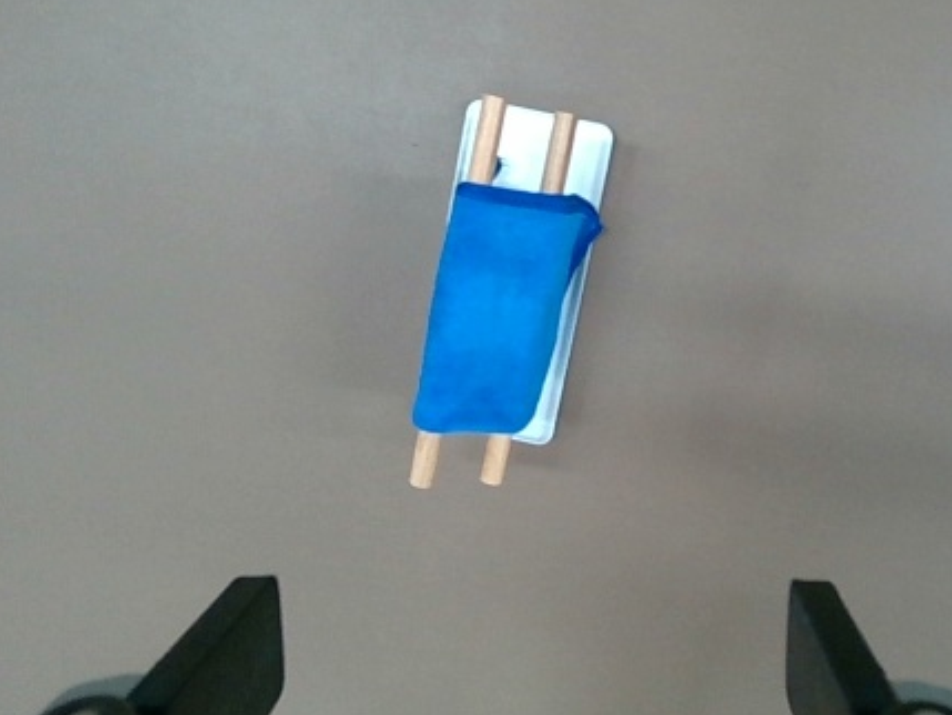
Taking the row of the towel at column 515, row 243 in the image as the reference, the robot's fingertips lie below it.
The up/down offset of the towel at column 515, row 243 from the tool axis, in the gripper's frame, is 6.9 centimetres up.
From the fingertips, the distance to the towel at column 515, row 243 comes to 35.9 centimetres.
